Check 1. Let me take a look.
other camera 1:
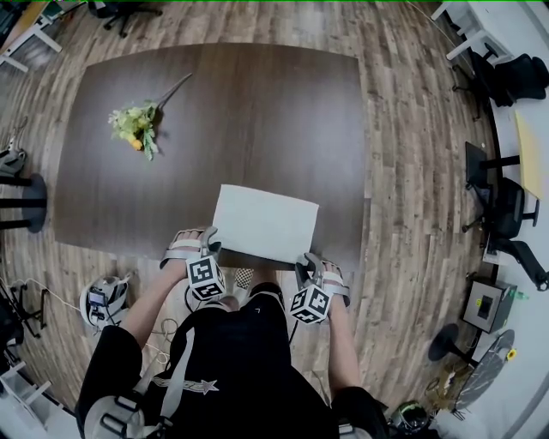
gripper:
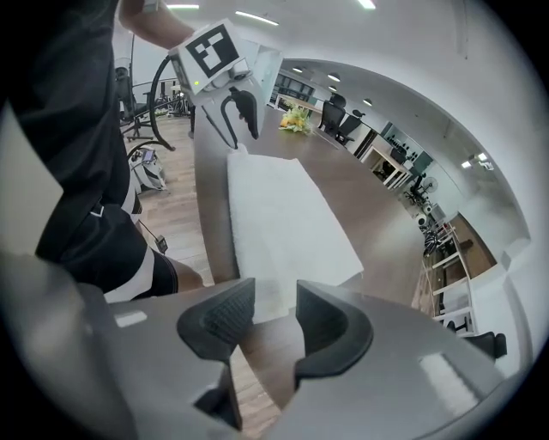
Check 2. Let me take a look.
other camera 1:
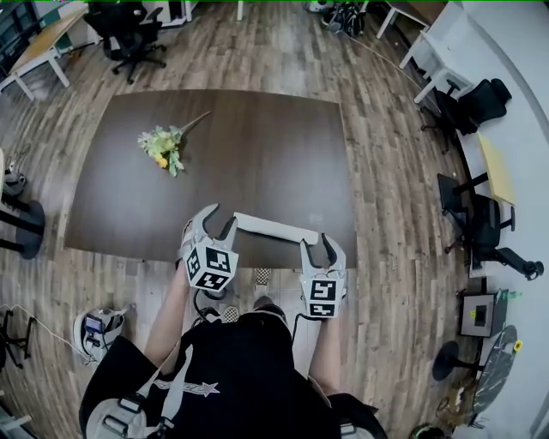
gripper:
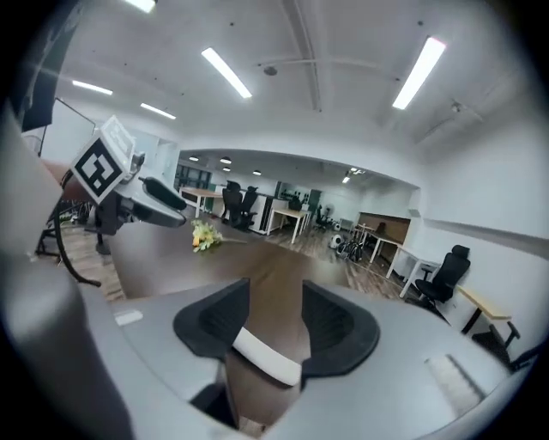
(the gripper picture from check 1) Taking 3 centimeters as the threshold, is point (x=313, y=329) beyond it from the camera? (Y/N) Y
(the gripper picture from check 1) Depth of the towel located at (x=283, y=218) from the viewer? 20.3 centimeters
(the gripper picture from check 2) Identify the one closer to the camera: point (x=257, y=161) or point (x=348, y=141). point (x=348, y=141)
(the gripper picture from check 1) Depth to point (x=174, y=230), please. 82.6 centimeters
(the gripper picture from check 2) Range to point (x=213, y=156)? 564.8 centimeters
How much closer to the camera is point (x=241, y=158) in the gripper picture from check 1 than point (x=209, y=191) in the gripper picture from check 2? 327.7 centimeters
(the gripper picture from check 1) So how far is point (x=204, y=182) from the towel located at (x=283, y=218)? 14.7 centimeters
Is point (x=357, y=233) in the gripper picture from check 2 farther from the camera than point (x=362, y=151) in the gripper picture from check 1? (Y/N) Y
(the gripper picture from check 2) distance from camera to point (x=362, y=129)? 220.1 centimeters
